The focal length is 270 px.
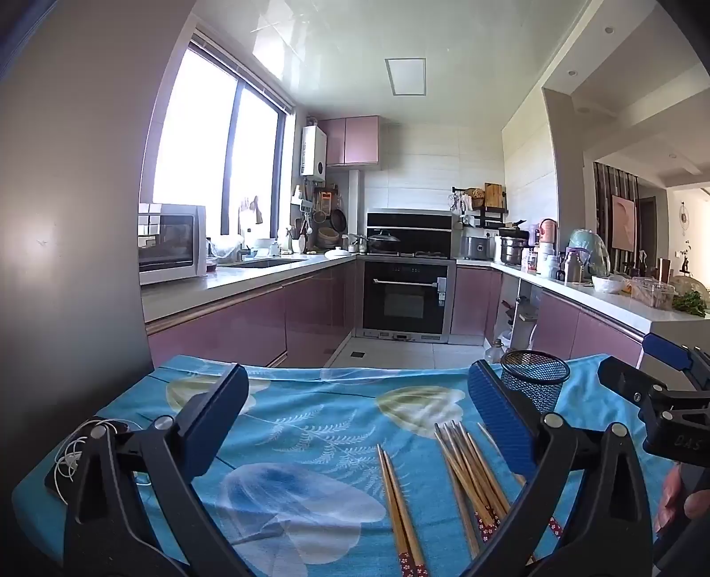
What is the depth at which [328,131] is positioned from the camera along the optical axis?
263.9cm

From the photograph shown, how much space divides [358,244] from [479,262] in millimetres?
1240

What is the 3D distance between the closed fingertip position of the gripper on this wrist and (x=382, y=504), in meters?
0.171

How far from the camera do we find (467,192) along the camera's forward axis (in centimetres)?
264.3

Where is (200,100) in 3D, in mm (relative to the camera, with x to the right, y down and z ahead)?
(-969, -1155, 1185)

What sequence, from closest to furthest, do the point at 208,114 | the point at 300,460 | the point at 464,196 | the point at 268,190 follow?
1. the point at 300,460
2. the point at 208,114
3. the point at 268,190
4. the point at 464,196

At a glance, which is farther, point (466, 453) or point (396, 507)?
point (466, 453)

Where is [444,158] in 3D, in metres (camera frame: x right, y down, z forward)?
(0.961, -1.420, 2.680)

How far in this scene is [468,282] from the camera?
7.593 feet

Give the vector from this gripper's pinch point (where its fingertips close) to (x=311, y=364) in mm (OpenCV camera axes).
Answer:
(-275, 427, 1444)

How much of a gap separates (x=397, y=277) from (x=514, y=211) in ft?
4.622

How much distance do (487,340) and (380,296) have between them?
109.8cm

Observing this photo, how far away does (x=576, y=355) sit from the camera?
0.804m

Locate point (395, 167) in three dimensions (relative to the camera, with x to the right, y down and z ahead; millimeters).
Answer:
(425, -1331, 2822)

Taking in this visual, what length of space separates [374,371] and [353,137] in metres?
2.769

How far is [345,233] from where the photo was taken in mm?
2984

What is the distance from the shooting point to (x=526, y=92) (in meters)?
1.516

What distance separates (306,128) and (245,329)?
2.267 m

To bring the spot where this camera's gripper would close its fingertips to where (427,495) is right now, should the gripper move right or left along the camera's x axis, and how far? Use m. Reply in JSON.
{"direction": "right", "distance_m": 0.066}

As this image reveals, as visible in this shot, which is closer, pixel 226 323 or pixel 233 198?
pixel 226 323

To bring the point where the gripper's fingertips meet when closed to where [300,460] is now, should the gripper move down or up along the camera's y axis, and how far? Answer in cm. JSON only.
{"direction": "down", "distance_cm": 14.7}

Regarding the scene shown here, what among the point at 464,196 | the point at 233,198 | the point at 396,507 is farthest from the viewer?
the point at 464,196

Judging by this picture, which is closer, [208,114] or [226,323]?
[226,323]

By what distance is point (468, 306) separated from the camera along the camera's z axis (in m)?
2.357

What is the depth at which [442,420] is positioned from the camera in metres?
0.316

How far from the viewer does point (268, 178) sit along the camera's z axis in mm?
2243

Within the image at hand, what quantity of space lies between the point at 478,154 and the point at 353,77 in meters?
1.619
